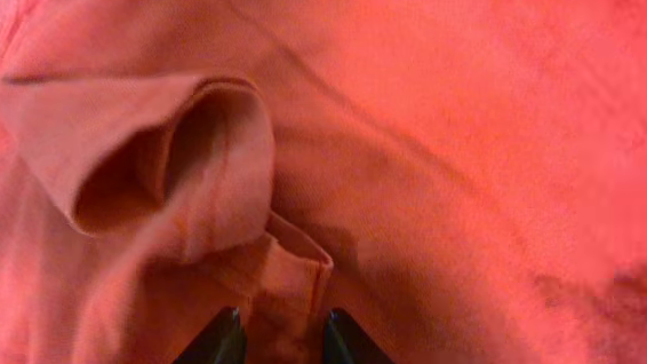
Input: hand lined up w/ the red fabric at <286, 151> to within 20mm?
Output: no
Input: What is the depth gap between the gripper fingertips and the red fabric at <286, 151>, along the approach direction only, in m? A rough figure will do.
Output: 0.04m
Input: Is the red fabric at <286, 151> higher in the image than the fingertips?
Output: yes
